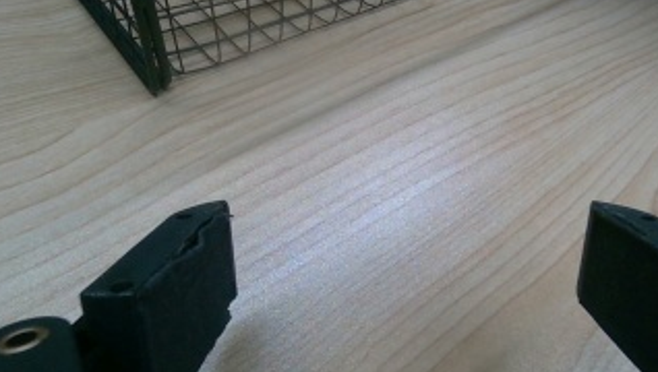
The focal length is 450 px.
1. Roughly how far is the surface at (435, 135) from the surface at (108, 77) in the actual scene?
approx. 0.114 metres
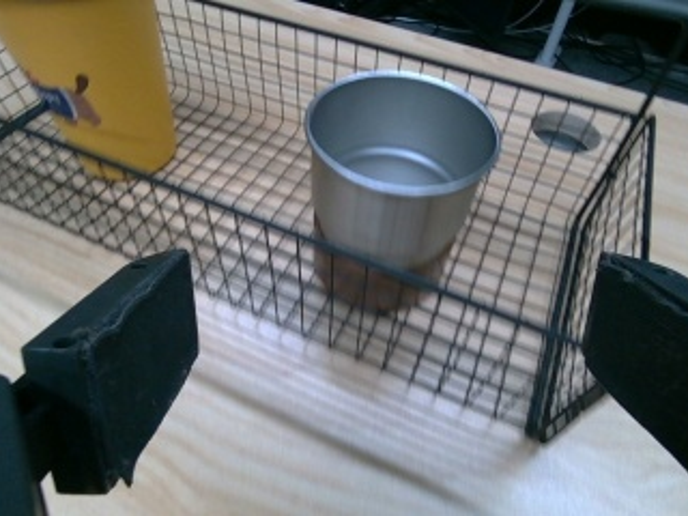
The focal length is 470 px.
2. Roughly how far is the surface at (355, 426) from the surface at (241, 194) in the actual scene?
approx. 0.153 metres
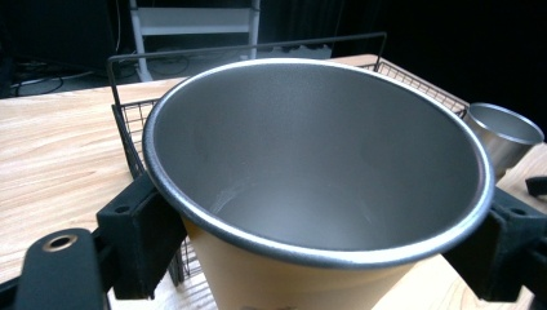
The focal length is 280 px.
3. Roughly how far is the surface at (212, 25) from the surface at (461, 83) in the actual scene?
approx. 1.411 metres
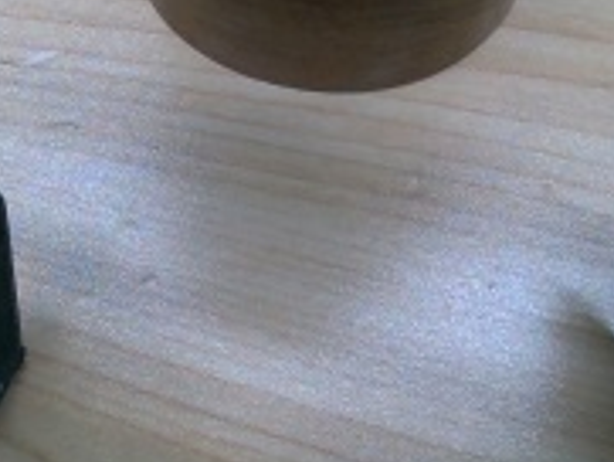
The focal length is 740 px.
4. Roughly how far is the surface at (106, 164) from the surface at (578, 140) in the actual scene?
approx. 0.074 metres
